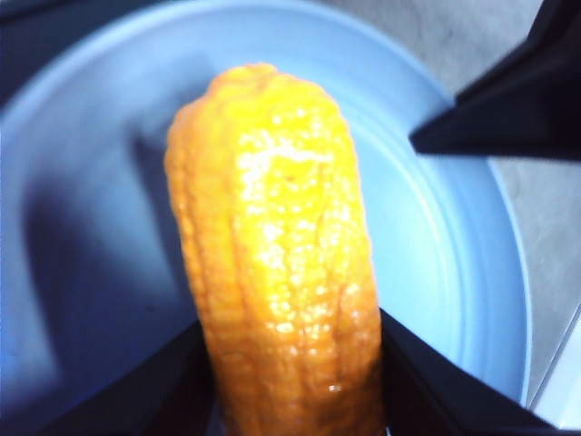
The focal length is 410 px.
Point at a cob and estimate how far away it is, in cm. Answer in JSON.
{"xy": [273, 255], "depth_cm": 8.7}
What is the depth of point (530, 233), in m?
0.36
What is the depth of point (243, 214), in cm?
8.6
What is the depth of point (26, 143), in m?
0.13
